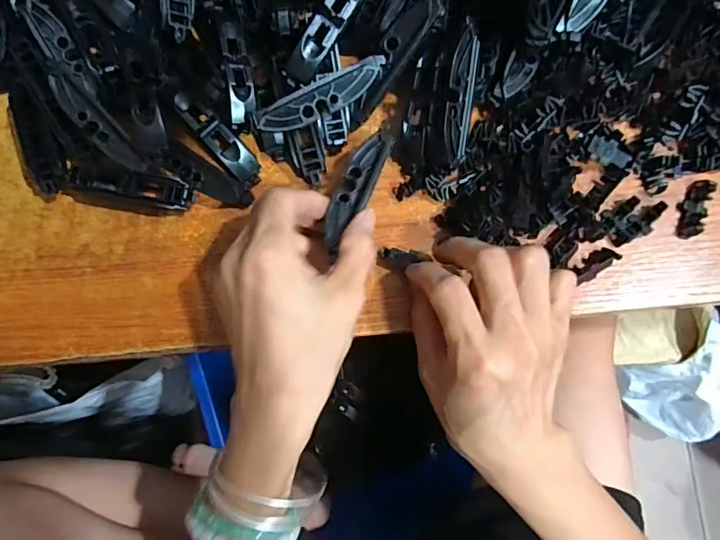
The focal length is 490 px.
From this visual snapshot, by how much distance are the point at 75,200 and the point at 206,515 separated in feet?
0.676

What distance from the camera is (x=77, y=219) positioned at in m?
0.297

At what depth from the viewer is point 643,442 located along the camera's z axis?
0.844 metres

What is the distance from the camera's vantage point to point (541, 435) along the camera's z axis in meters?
0.256

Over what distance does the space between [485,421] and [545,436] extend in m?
0.041

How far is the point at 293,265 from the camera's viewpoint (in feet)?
0.735

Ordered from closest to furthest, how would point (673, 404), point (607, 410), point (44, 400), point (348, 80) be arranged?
point (348, 80) → point (607, 410) → point (44, 400) → point (673, 404)

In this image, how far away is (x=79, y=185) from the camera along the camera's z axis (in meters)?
0.288

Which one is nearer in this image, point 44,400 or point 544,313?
point 544,313

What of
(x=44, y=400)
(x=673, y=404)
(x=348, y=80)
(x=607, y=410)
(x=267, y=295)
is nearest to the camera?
(x=267, y=295)

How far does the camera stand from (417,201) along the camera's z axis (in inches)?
11.81

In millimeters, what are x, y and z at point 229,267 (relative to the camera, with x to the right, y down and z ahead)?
(-63, -1, 229)

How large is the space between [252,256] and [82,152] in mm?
153

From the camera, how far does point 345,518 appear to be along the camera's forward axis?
71.1 centimetres

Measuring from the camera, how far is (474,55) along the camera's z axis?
0.892ft

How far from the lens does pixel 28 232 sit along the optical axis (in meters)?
0.292

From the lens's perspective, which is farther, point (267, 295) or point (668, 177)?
point (668, 177)

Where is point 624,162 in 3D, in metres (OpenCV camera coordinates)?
(0.150, -0.061, 0.291)

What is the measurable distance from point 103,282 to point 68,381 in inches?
22.59

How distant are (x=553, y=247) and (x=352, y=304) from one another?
0.419 feet

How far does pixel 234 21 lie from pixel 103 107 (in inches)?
3.65

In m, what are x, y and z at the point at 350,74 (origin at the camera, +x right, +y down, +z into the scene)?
(-0.006, -0.109, 0.272)

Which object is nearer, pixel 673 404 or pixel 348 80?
pixel 348 80
